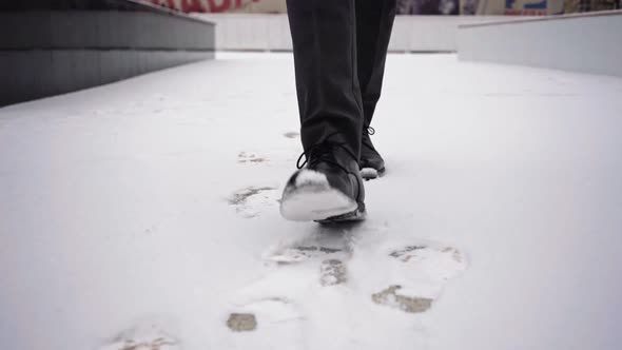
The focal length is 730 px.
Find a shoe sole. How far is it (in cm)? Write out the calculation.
Position in the image: (315, 203)
Endpoints: (280, 205), (357, 203)
Apparent size = sqrt((357 - 280)**2 + (205 - 203)**2) = 77 px
Real size ~ 10.3 cm
Depth = focal length * real size / apparent size = 730 * 10.3 / 77 = 97.6 cm
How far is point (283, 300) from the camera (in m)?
0.896
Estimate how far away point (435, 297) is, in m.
0.903
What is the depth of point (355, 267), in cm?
97.5
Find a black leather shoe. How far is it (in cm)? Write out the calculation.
Position in the image: (325, 187)
Endpoints: (286, 218), (356, 161)
Apparent size = sqrt((356 - 286)**2 + (218 - 161)**2) = 90 px
Real size ~ 12.3 cm
Depth = focal length * real size / apparent size = 730 * 12.3 / 90 = 99.8 cm
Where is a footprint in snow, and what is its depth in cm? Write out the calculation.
Position in the image: (418, 275)
Endpoints: (373, 302), (459, 251)
Apparent size = sqrt((459 - 373)**2 + (302 - 251)**2) = 100 px
Real size ~ 13.0 cm
Depth = focal length * real size / apparent size = 730 * 13.0 / 100 = 94.9 cm
